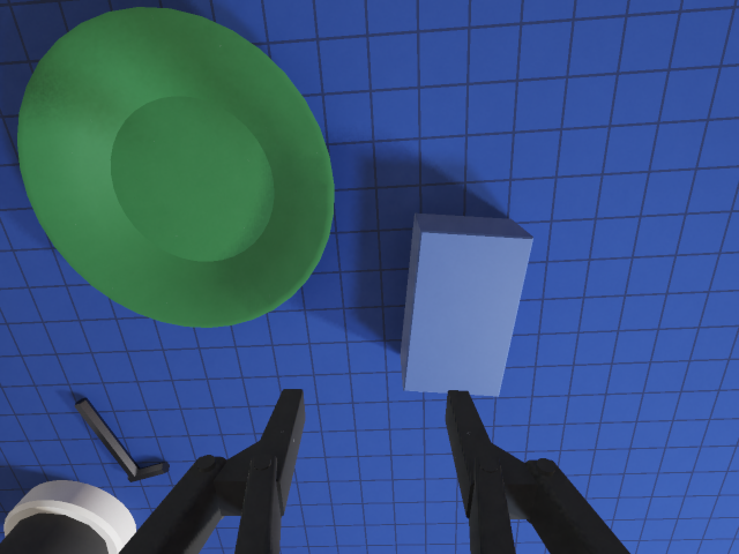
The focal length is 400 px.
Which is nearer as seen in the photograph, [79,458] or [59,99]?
[59,99]

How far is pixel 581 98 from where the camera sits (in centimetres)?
20.0

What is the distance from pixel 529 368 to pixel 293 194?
18.3 centimetres

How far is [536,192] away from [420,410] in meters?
0.16

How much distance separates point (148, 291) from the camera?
22.9 centimetres

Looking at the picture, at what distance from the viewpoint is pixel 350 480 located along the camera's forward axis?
0.30 m

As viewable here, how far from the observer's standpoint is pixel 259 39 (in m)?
0.19

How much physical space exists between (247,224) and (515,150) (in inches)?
5.87

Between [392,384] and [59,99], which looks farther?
[392,384]

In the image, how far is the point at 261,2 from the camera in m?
0.19

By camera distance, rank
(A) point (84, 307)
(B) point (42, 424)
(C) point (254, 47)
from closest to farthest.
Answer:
(C) point (254, 47) < (A) point (84, 307) < (B) point (42, 424)

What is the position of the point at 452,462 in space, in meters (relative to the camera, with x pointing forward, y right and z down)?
(0.292, 0.060, 0.134)

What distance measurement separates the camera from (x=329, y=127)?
0.21 meters

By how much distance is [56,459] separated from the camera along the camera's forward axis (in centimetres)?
30.1

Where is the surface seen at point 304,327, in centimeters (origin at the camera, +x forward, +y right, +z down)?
(25.3, -4.1, 3.1)

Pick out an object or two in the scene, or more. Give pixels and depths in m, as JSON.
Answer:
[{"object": "block", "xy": [462, 302], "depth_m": 0.204}, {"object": "plate", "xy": [176, 167], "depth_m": 0.214}, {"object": "hex key", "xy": [117, 446], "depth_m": 0.288}]

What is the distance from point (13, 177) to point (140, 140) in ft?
0.26

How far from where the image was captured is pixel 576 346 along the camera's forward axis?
25.4 centimetres
